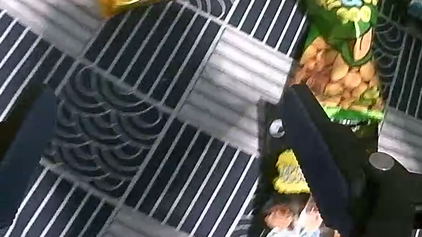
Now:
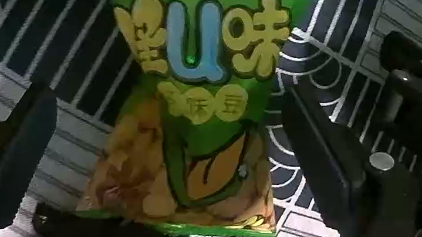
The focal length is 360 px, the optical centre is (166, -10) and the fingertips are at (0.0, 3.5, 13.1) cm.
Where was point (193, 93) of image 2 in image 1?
[352, 10]
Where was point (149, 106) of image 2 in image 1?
[319, 38]
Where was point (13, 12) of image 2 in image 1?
[240, 2]
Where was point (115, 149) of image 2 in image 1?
[307, 61]
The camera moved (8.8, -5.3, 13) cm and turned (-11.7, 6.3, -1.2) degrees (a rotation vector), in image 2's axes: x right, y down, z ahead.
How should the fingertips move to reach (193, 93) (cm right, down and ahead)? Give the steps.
Same point in image 1: (352, 10)
Lens distortion: noticeable, but triangulation still works here
With the camera's turn undone = (352, 10) rotated by (11.7, -6.3, 1.2) degrees = (306, -60)
Parallax in y = -60 - 93 = -153 px
Pixels from centre = -60 - (-10) = -50 px
Depth = (focal length · move down - pixels from centre · move ahead) / parallax = (360 · (-5.3) - (-50) · 13) / (-153) = (-1908 - (-650)) / (-153) = -1258 / (-153) = 8.2 cm
Right of the camera = (x - centre x) · depth / focal length = (193 - 166) · 8.2 / 360 = 0.6 cm
Down from the camera = (y - centre y) · depth / focal length = (93 - (-10)) · 8.2 / 360 = 2.3 cm
Offset = (right, down, depth) - fingertips = (0.6, 2.3, 8.2) - (0.0, 3.5, 13.1) = (0.6, -1.2, -4.9) cm
Would closing now pinch that exact spot? no
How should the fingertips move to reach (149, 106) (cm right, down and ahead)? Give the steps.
Same point in image 1: (319, 38)
Lens distortion: noticeable, but triangulation still works here
With the camera's turn undone = (319, 38) rotated by (11.7, -6.3, 1.2) degrees = (273, -34)
Parallax in y = -34 - 106 = -140 px
Pixels from centre = -34 - (-10) = -24 px
Depth = (focal length · move down - pixels from centre · move ahead) / parallax = (360 · (-5.3) - (-24) · 13) / (-140) = (-1908 - (-312)) / (-140) = -1596 / (-140) = 11.4 cm
Right of the camera = (x - centre x) · depth / focal length = (149 - 166) · 11.4 / 360 = -0.5 cm
Down from the camera = (y - centre y) · depth / focal length = (106 - (-10)) · 11.4 / 360 = 3.7 cm
Offset = (right, down, depth) - fingertips = (-0.5, 3.7, 11.4) - (0.0, 3.5, 13.1) = (-0.5, 0.2, -1.7) cm
Would closing now pinch that exact spot? yes
